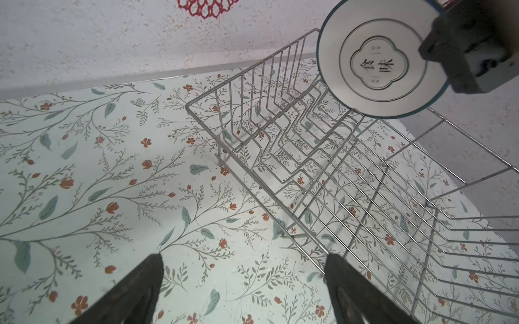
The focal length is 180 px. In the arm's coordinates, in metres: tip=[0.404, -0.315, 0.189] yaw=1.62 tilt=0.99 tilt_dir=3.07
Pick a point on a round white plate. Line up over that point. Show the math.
Round white plate: at (375, 61)
Going straight down, the gripper lands at: (217, 268)
Gap right in the image ≈ 0.199 m
Gap up in the image ≈ 0.241 m
Image right, in the arm's axes = (cos(yaw), sin(yaw)) = (cos(1.62), sin(1.62)) = (-0.049, 0.999)
Image up, in the arm's axes = (-sin(yaw), cos(yaw)) = (-0.999, -0.049)
Move = gap right * image right + gap up * image up = 0.199 * (-0.049, 0.999) + 0.241 * (-0.999, -0.049) = (-0.251, 0.187) m
Goal = tip + move = (0.404, -0.315) + (-0.251, 0.187) = (0.153, -0.128) m
Distance to move = sqrt((-0.251)^2 + 0.187^2) = 0.313 m
Lined up before the move (within 0.02 m)? 0.313 >= 0.02, so no
